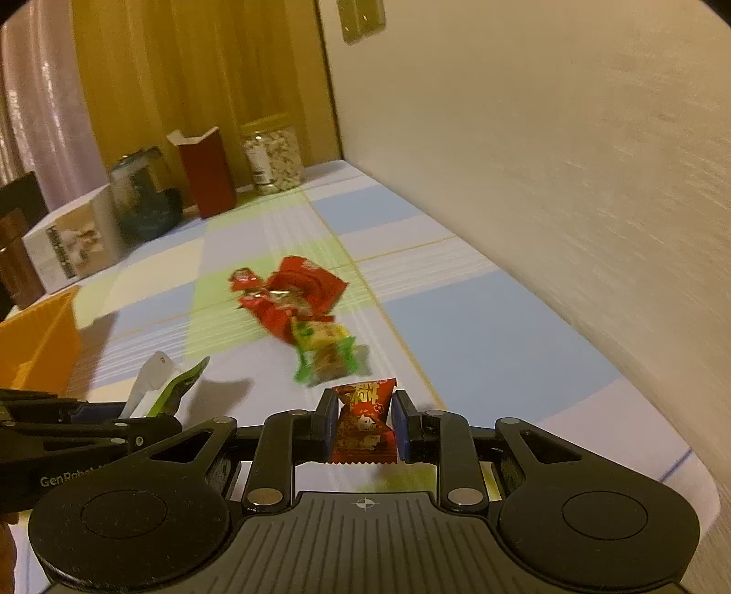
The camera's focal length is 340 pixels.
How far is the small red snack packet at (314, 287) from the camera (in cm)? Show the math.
Physical span ≈ 5.8 cm
Opposite edges: (278, 269), (337, 299)
Span in pixels = √((337 − 278)² + (299 − 269)²) = 66 px
Distance = focal length × physical span ÷ span in pixels = 340 × 5.8 ÷ 66 = 29.9 cm
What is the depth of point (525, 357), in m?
0.215
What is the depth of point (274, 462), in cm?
6.9
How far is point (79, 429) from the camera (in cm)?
10.3
